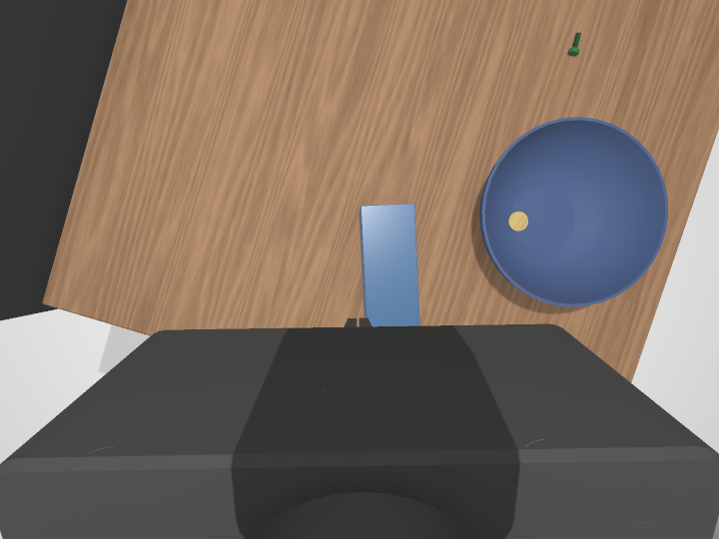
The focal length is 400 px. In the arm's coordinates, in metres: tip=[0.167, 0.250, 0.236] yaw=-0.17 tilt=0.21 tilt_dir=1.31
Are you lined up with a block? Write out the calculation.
Block: at (389, 265)
Going straight down, the gripper lands at: (352, 277)
Error right in the picture ≈ 0.037 m
Error up in the picture ≈ 0.017 m
Picture right, in the arm's axes = (cos(yaw), sin(yaw)) = (cos(-0.17), sin(-0.17)) = (0.986, -0.169)
Picture up, in the arm's axes = (-sin(yaw), cos(yaw)) = (0.169, 0.986)
Move = error right × picture right + error up × picture up = 0.037 × (0.986, -0.169) + 0.017 × (0.169, 0.986) = (0.039, 0.011) m
Target = tip + move = (0.167, 0.250) + (0.039, 0.011) = (0.206, 0.261) m
Distance to move = √(0.039² + 0.011²) = 0.041 m
Lined up (within 0.02 m)? 0.041 ≥ 0.02, so no
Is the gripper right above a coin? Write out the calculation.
Coin: at (518, 221)
Going straight down, the gripper lands at: (352, 277)
Error right in the picture ≈ 0.193 m
Error up in the picture ≈ 0.064 m
Picture right, in the arm's axes = (cos(yaw), sin(yaw)) = (cos(-0.17), sin(-0.17)) = (0.986, -0.169)
Picture up, in the arm's axes = (-sin(yaw), cos(yaw)) = (0.169, 0.986)
Move = error right × picture right + error up × picture up = 0.193 × (0.986, -0.169) + 0.064 × (0.169, 0.986) = (0.201, 0.030) m
Target = tip + move = (0.167, 0.250) + (0.201, 0.030) = (0.368, 0.280) m
Distance to move = √(0.201² + 0.030²) = 0.203 m
Lined up (within 0.02 m)? 0.203 ≥ 0.02, so no
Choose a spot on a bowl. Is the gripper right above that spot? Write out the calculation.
Bowl: at (574, 212)
Going straight down, the gripper lands at: (352, 277)
Error right in the picture ≈ 0.259 m
Error up in the picture ≈ 0.073 m
Picture right, in the arm's axes = (cos(yaw), sin(yaw)) = (cos(-0.17), sin(-0.17)) = (0.986, -0.169)
Picture up, in the arm's axes = (-sin(yaw), cos(yaw)) = (0.169, 0.986)
Move = error right × picture right + error up × picture up = 0.259 × (0.986, -0.169) + 0.073 × (0.169, 0.986) = (0.268, 0.028) m
Target = tip + move = (0.167, 0.250) + (0.268, 0.028) = (0.435, 0.278) m
Distance to move = √(0.268² + 0.028²) = 0.269 m
Lined up (within 0.02 m)? 0.269 ≥ 0.02, so no
